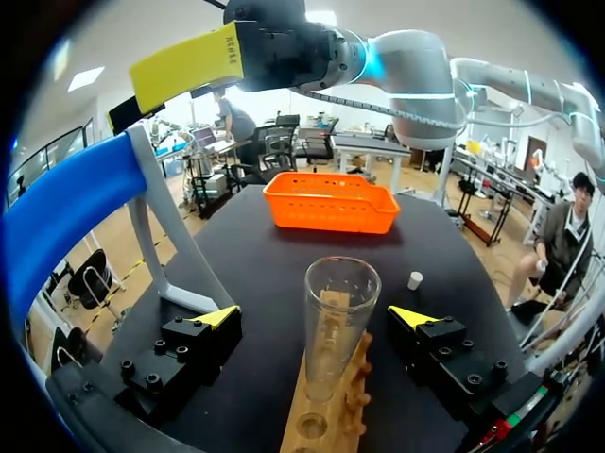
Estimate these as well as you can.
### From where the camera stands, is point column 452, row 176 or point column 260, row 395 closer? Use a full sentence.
Of point column 452, row 176 and point column 260, row 395, the one in front from the camera's view is point column 260, row 395.

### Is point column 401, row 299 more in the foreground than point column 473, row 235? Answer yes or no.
Yes.

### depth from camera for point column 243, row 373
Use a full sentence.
From the viewpoint of this photo, point column 243, row 373 is 19.5 cm away.

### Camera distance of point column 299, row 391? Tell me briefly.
The depth of point column 299, row 391 is 12.7 cm.

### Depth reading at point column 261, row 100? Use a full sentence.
As far as I can tell, point column 261, row 100 is 417.7 cm from the camera.

